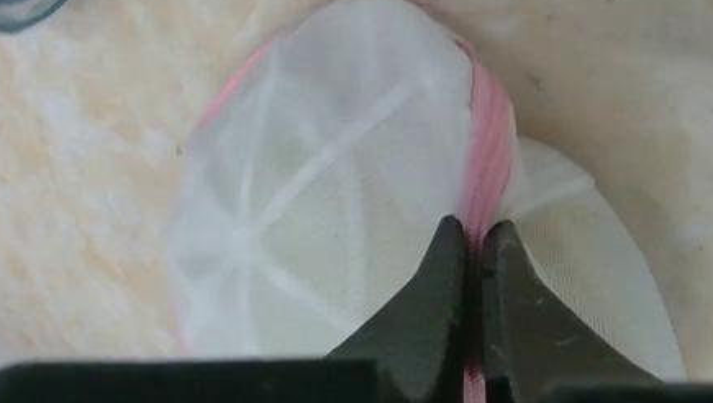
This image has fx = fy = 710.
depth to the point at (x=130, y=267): 15.7 in
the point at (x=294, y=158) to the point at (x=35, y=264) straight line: 12.8 in
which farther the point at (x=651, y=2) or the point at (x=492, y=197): the point at (x=651, y=2)
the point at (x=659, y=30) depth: 6.5 in
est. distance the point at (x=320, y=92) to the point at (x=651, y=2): 3.7 in
